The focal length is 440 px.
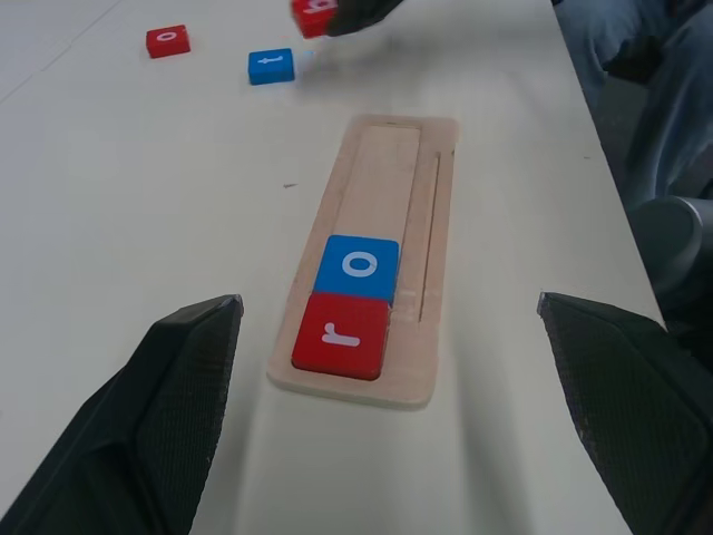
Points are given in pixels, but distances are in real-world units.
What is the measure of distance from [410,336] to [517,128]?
0.546ft

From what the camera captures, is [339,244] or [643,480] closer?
[643,480]

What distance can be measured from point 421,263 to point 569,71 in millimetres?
215

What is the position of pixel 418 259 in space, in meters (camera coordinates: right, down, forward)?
(0.028, -0.004, 0.201)

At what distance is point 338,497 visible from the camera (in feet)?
0.467

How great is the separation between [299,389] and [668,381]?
124 millimetres

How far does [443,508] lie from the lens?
140 mm

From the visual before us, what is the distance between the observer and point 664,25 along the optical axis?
0.868 metres

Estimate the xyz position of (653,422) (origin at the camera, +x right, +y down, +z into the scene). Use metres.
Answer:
(0.046, 0.024, 0.067)

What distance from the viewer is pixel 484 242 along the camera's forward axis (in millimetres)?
209

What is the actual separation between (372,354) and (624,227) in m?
0.147

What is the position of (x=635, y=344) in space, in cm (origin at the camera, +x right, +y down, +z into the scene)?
(4.6, 1.3, 7.2)

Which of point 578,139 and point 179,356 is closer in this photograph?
point 179,356

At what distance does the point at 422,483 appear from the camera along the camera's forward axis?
5.70 inches

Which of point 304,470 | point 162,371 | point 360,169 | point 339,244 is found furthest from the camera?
point 360,169

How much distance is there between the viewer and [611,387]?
77mm

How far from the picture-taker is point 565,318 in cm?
9.5

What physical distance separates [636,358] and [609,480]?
23 millimetres

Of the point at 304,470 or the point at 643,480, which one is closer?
the point at 643,480

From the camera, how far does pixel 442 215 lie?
220 millimetres

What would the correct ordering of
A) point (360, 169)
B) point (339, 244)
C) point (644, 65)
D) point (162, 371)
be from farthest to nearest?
point (644, 65), point (360, 169), point (339, 244), point (162, 371)

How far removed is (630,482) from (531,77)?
0.988ft

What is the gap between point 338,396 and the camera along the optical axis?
0.162m
